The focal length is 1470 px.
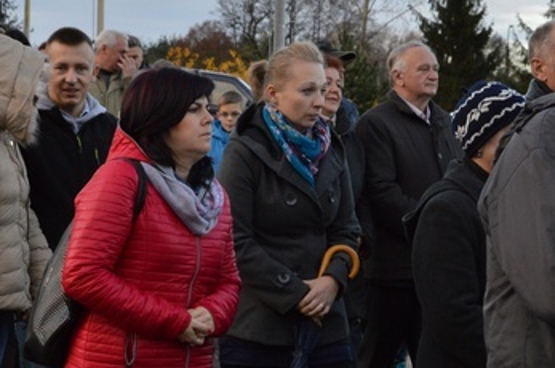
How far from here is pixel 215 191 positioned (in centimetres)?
488

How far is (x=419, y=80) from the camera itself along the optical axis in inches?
309

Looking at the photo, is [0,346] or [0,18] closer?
[0,346]

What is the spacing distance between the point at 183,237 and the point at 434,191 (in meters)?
0.81

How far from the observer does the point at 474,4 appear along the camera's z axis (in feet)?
184

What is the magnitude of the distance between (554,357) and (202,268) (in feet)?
5.48

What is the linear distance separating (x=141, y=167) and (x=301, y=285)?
1.39m

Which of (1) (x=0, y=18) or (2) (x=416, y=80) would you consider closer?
(2) (x=416, y=80)

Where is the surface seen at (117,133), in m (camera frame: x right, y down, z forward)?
(-0.52, -0.16, 4.83)

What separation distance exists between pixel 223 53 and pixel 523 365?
193ft

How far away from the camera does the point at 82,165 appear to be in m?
6.48

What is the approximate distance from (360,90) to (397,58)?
65.0 feet

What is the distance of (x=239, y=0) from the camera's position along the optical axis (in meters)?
63.1

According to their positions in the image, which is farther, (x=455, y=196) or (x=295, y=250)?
(x=295, y=250)

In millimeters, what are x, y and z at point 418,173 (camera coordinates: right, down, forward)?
(767, -57, 8016)

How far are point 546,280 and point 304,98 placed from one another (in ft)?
9.31

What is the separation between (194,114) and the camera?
15.7ft

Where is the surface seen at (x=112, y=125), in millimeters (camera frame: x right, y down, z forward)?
(-736, -260, 6614)

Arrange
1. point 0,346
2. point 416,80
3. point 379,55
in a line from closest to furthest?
point 0,346
point 416,80
point 379,55

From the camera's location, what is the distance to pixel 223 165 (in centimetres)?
605

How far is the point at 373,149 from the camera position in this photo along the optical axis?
26.3 feet

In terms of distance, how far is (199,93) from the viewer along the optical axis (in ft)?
15.8

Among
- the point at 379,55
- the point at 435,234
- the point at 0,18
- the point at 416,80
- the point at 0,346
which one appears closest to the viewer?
the point at 435,234
